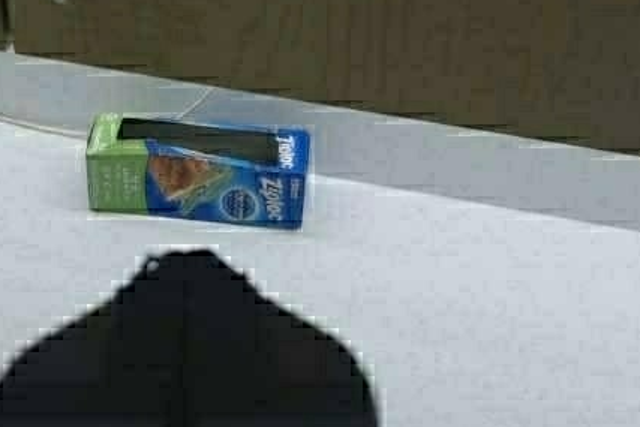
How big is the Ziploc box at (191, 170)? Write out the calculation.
Physical span ≈ 16.7 cm
Endpoints: (87, 161), (305, 180)
Apparent span = √((305 - 87)² + (180 - 161)²) = 219 px
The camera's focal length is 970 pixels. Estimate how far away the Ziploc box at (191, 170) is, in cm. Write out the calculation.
Distance = focal length · physical span / apparent span = 970 · 16.7 / 219 = 74.0 cm
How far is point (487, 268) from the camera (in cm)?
74.0
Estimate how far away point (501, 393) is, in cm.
65.9
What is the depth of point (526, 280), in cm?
73.3
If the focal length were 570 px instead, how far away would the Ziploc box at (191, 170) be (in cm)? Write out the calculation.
Distance = focal length · physical span / apparent span = 570 · 16.7 / 219 = 43.5 cm
